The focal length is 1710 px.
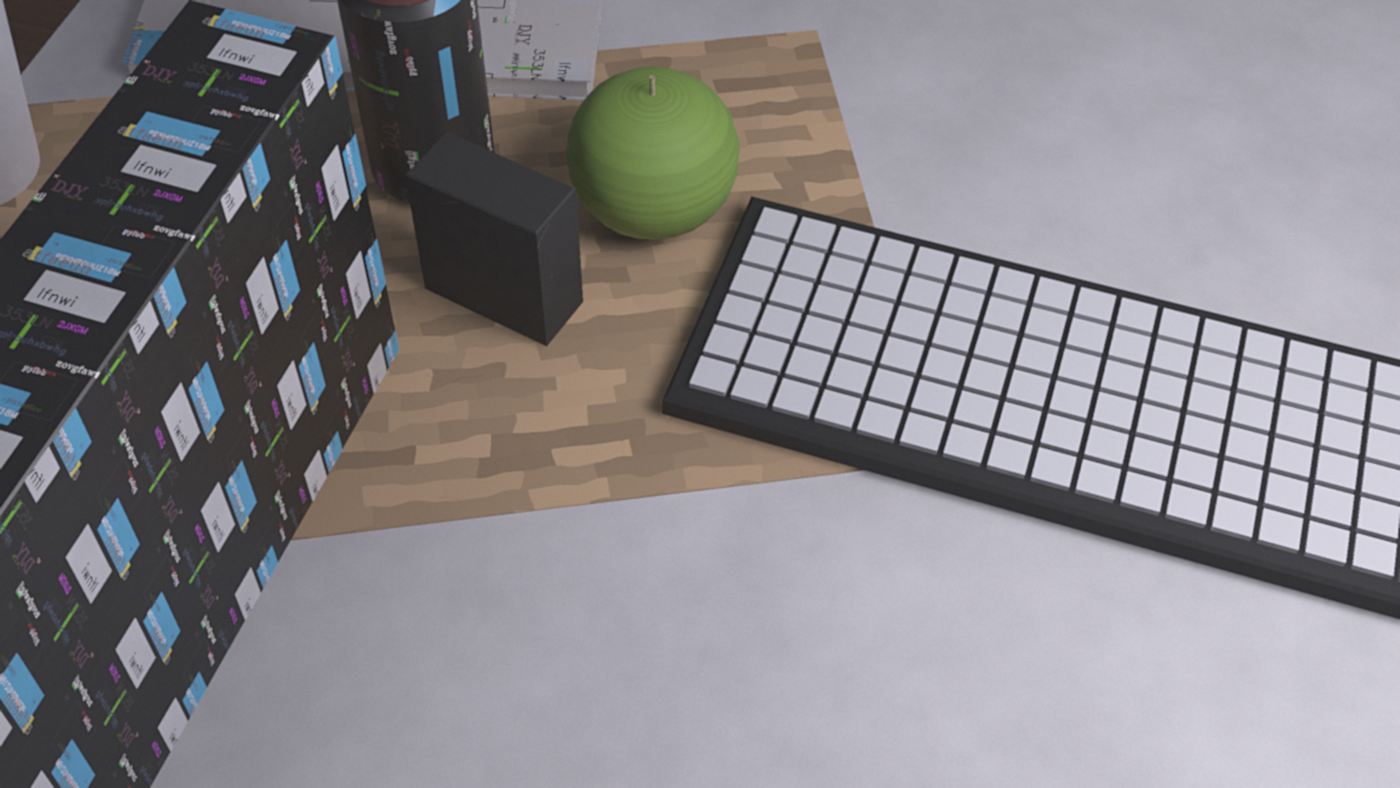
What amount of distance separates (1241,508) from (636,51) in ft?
1.291

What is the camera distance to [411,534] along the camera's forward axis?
71.8 centimetres

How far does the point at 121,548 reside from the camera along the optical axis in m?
0.575

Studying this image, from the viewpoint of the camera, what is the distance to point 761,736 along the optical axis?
66.4 centimetres

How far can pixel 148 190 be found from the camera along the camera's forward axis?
22.76 inches

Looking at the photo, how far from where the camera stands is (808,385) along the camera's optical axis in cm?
74.5

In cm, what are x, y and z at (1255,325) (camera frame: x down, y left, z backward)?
(-3.1, -25.2, -77.3)

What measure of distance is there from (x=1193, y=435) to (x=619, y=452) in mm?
247

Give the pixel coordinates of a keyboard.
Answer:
(1055, 400)

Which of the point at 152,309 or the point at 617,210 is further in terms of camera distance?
the point at 617,210

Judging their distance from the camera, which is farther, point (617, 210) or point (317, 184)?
point (617, 210)

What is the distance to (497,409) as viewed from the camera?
2.482 ft

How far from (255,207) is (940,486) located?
0.307 metres

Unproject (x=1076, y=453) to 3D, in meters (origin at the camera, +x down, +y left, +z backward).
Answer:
(0.025, -0.161, -0.727)

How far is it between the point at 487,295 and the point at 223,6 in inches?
9.97

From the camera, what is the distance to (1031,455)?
2.389 feet

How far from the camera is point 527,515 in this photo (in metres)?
0.724

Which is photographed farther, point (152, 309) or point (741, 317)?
point (741, 317)
